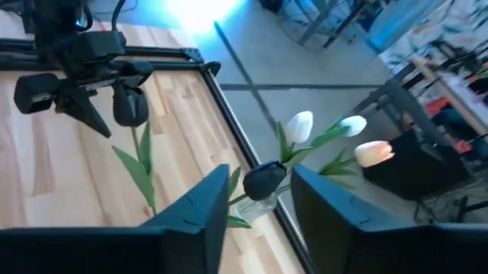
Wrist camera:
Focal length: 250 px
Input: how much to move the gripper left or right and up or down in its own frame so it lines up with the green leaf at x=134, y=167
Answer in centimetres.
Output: 13.5 cm left / 8.0 cm down
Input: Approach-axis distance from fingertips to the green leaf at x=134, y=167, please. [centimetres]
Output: 15.5 cm
